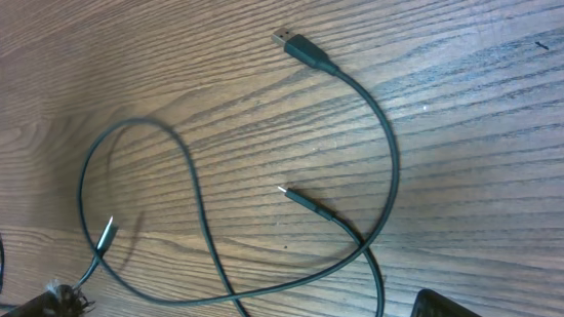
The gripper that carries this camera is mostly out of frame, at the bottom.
Lining my fingers up with the small connector at (298, 46) takes a sideways move of 1.2 inches to the right.
By my estimate, the small connector at (298, 46) is 8.6 inches from the camera.
From the hand camera's perspective, the small connector at (298, 46) is offset from the gripper centerline by 2.4 inches up.
